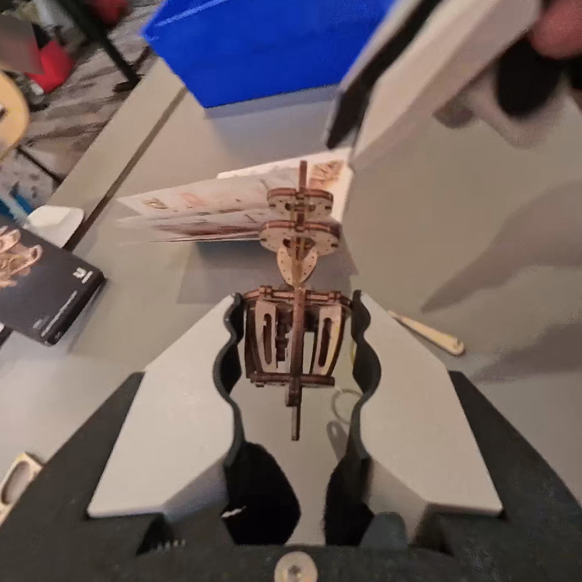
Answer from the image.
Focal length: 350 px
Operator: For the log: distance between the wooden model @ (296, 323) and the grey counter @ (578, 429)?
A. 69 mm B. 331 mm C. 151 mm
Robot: C. 151 mm
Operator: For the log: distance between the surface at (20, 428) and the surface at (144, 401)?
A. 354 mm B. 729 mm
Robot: A. 354 mm
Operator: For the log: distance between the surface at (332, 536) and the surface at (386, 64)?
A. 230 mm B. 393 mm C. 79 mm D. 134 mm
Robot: A. 230 mm
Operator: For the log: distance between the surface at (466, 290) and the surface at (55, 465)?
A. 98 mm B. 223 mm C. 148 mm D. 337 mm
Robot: B. 223 mm
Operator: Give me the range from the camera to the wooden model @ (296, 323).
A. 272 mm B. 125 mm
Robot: B. 125 mm
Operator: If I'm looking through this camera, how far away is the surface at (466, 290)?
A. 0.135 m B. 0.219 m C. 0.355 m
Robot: B. 0.219 m
